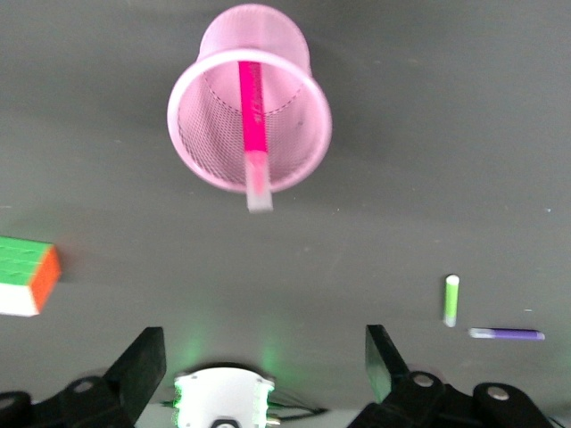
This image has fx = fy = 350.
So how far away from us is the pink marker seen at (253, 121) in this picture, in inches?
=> Maybe 8.2 in.
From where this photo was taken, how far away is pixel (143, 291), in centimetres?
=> Estimated at 47.1 cm.
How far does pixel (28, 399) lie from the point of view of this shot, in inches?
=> 4.0 in, roughly.
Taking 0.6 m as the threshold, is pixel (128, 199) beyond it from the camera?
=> No.
